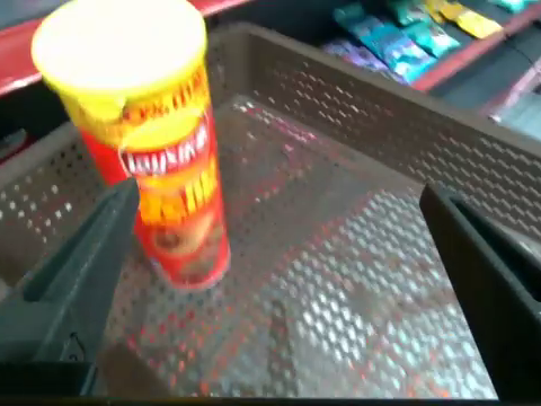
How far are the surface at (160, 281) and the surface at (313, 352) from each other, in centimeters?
14.9 cm
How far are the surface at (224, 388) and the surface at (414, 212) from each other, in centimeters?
24.9 cm
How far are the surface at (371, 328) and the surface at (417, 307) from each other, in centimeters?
4.7 cm
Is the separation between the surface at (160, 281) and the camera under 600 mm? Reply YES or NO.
YES
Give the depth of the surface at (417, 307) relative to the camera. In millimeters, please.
332 mm
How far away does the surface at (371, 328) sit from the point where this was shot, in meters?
0.323 m
